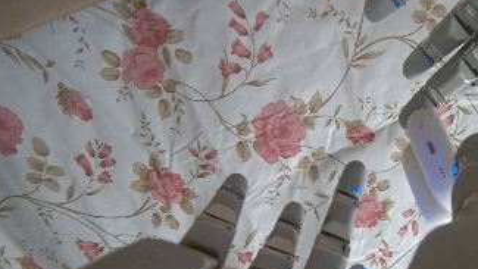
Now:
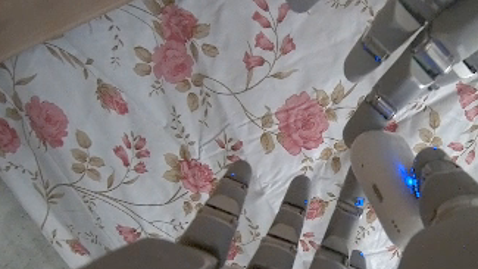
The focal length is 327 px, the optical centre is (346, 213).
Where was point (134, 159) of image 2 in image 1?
[98, 168]
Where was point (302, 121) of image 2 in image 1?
[279, 129]
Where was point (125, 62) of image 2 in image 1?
[91, 66]
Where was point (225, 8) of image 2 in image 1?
[201, 14]
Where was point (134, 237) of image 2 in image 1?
[96, 252]
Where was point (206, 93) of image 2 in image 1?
[179, 99]
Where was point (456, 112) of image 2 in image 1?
hidden
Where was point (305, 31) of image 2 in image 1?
[282, 40]
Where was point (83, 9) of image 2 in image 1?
[45, 8]
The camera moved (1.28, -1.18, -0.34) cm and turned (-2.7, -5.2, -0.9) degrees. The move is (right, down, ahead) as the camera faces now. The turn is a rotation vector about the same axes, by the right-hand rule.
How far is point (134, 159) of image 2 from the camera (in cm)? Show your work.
Match in image 1: (98, 168)
Lens distortion: small
With the camera's turn undone = (98, 168) rotated by (2.7, 5.2, 0.9) degrees = (141, 152)
Disparity in x = 141 - 134 = 7 px, too small to triangulate
Depth ≈ 51.7 cm
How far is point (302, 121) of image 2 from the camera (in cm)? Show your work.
Match in image 1: (279, 129)
Lens distortion: small, but non-square pixels can throw off triangulation
Depth ≈ 49.2 cm
